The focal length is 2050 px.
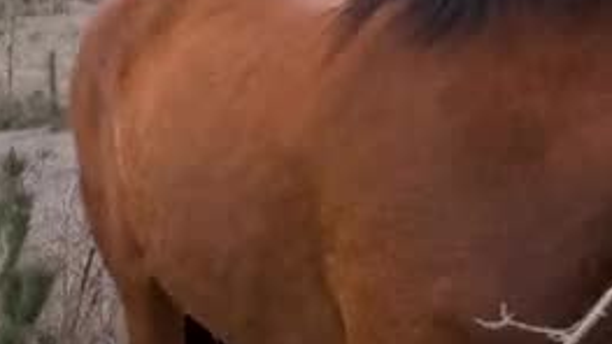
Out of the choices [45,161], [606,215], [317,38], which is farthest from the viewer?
[45,161]

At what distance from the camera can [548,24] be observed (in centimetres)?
330

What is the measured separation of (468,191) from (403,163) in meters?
0.14

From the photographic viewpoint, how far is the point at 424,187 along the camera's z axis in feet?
10.8

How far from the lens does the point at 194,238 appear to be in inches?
157

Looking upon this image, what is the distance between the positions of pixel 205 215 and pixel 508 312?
874 millimetres

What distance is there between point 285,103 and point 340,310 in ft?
1.30

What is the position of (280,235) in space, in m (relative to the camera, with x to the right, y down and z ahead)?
(-0.05, 0.11, 3.66)

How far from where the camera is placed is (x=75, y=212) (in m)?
7.06

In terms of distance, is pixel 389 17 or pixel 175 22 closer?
pixel 389 17

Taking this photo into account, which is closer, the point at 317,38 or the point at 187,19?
the point at 317,38

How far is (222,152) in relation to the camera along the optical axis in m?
3.85

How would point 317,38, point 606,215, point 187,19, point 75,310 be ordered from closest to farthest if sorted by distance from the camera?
1. point 606,215
2. point 317,38
3. point 187,19
4. point 75,310

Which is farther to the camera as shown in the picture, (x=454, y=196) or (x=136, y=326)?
(x=136, y=326)

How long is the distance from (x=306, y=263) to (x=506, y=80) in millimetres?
561

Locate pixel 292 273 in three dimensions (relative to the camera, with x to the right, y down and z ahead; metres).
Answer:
(-0.02, 0.18, 3.66)

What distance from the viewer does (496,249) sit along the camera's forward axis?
10.6ft

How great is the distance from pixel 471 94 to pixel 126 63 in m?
1.52

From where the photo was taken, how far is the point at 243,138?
3785 mm

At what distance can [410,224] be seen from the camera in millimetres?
3302

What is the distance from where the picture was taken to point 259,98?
149 inches

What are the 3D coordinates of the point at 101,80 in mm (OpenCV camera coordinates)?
(-471, -212, 4767)

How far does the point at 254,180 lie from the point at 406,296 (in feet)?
1.65
